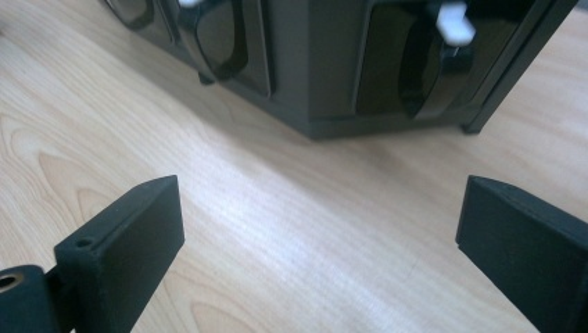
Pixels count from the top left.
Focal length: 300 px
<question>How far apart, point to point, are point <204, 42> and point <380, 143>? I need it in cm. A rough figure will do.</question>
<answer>14 cm</answer>
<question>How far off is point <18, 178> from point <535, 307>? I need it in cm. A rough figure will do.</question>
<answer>29 cm</answer>
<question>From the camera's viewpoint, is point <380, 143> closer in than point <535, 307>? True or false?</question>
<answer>false</answer>
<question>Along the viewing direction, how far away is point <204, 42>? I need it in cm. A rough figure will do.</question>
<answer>17 cm</answer>
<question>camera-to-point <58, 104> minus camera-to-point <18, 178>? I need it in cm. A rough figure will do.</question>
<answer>4 cm</answer>
